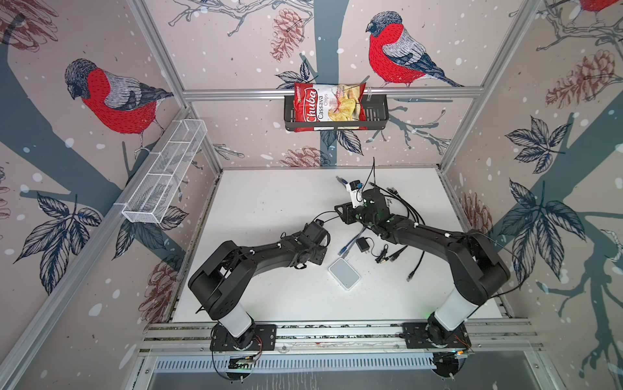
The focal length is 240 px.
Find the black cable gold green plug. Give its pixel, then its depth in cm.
(389, 189), 114.2 cm
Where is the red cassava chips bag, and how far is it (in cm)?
(312, 101), 90.7 cm
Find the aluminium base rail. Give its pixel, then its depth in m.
(520, 335), 0.758 m
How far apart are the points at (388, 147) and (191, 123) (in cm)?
90.5
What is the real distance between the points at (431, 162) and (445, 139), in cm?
15.4
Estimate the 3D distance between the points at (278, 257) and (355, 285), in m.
0.395
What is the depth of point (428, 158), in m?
1.249
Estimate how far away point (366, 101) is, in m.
0.965
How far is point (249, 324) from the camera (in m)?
0.642
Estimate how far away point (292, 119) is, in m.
0.962
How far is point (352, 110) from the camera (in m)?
0.904
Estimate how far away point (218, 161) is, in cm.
125.2
